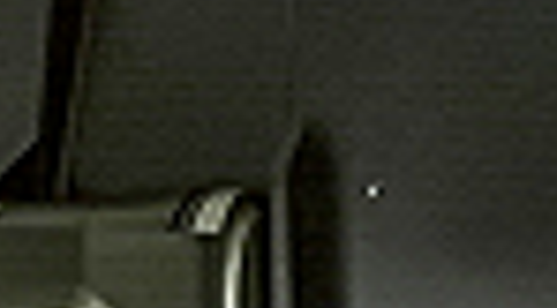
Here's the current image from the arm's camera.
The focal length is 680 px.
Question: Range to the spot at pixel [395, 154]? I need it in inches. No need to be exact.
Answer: Approximately 16in

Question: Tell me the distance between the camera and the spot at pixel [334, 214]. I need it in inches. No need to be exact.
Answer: Approximately 16in

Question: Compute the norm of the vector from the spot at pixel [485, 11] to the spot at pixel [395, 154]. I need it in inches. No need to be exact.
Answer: Approximately 4in

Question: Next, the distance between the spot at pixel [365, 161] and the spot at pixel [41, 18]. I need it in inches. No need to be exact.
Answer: Approximately 11in

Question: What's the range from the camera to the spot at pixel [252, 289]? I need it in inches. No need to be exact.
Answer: Approximately 14in

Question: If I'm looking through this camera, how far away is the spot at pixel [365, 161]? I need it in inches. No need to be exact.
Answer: Approximately 16in

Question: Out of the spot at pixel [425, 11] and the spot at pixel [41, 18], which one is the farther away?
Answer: The spot at pixel [41, 18]

